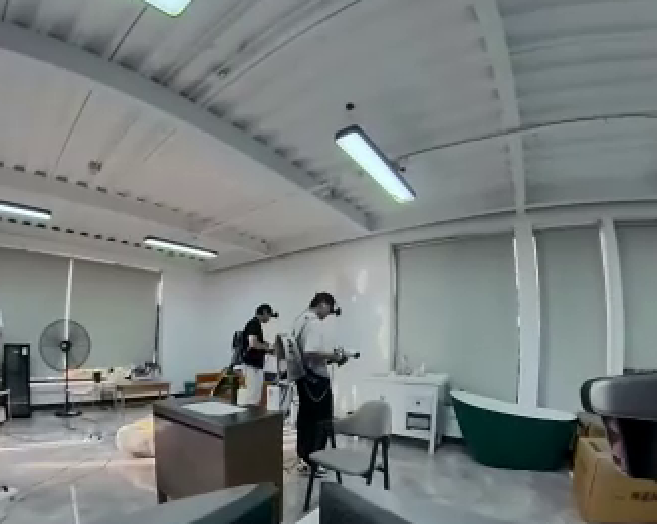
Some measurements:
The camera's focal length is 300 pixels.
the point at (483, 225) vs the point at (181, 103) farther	The point at (483, 225).
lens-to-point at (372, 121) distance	2.50 m.
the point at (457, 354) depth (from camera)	3.63 m.
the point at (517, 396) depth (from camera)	3.08 m.
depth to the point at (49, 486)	1.33 m.
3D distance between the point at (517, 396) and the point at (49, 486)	4.76 m.
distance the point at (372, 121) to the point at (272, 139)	0.87 m.
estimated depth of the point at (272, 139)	2.70 m.
